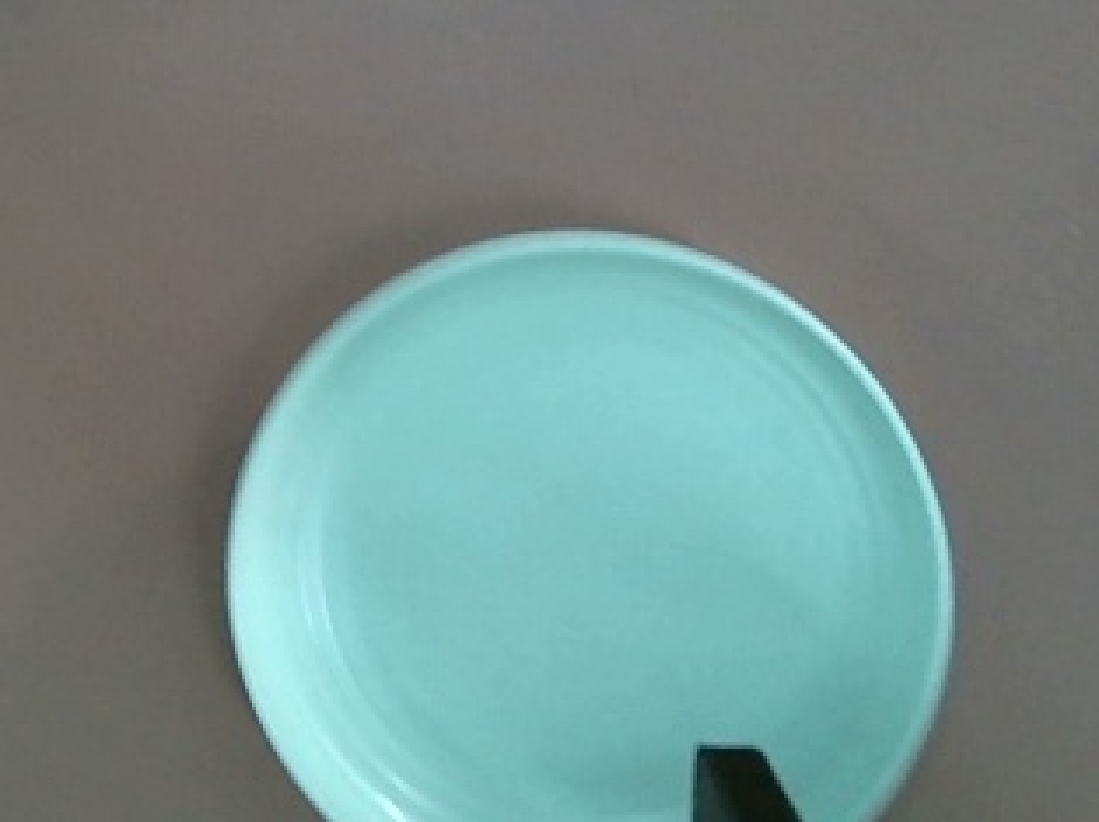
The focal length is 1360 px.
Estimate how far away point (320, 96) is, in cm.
40.0
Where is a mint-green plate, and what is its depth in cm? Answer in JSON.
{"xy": [593, 575], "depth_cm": 39.1}
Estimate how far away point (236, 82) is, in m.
0.403
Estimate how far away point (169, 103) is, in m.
0.407
